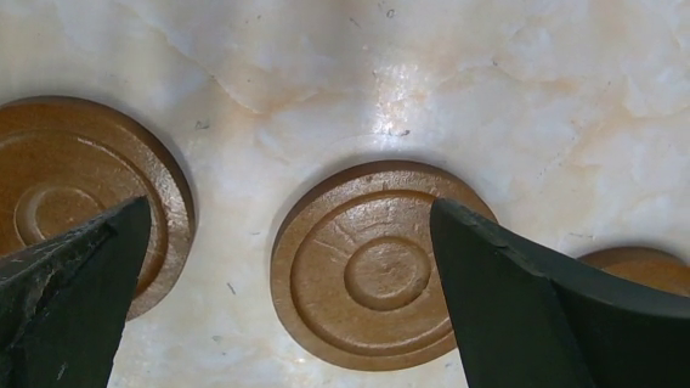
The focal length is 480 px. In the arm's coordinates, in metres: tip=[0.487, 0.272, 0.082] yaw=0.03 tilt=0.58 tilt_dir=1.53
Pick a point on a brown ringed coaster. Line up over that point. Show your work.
Brown ringed coaster: at (32, 168)
Spot straight below the gripper: (284, 143)
Error right in the image: about -0.103 m
Error up in the image: about -0.007 m
Image right, in the arm's axes = (cos(yaw), sin(yaw)) = (cos(0.03), sin(0.03)) = (1.000, 0.030)
Image up, in the arm's axes = (-sin(yaw), cos(yaw)) = (-0.030, 1.000)
Move = error right * image right + error up * image up = -0.103 * (1.000, 0.030) + (-0.007) * (-0.030, 1.000) = (-0.103, -0.010) m
Goal = tip + move = (0.487, 0.272) + (-0.103, -0.010) = (0.384, 0.262) m
Distance to move = sqrt((-0.103)^2 + (-0.010)^2) = 0.103 m
Lined up already (within 0.02 m)? 0.103 >= 0.02, so no
